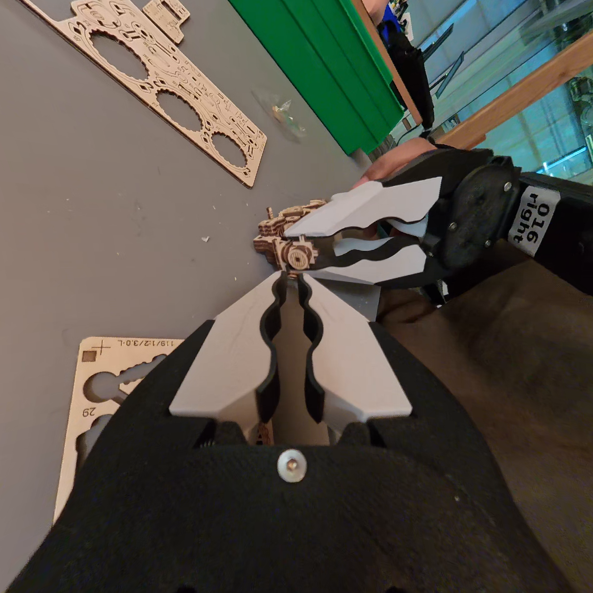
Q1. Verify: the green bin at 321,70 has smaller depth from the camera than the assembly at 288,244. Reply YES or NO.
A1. NO

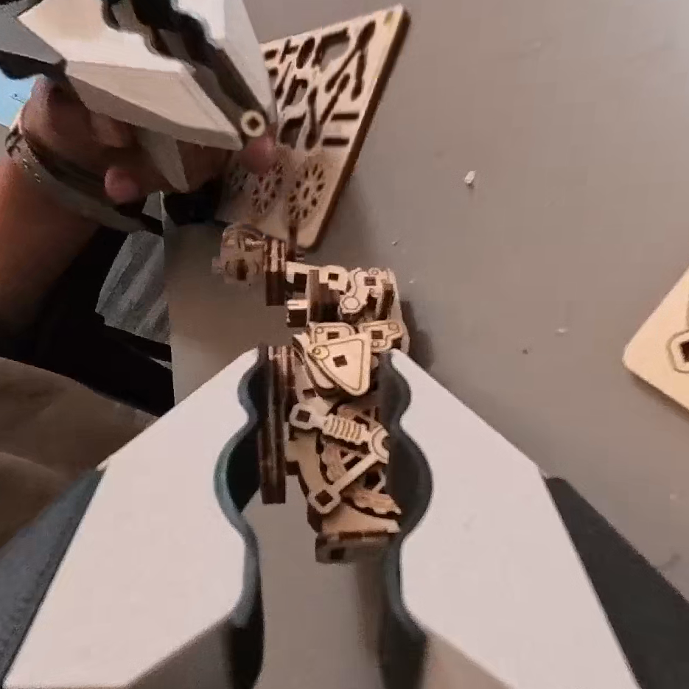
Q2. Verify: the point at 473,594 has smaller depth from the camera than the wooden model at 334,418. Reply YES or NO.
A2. YES

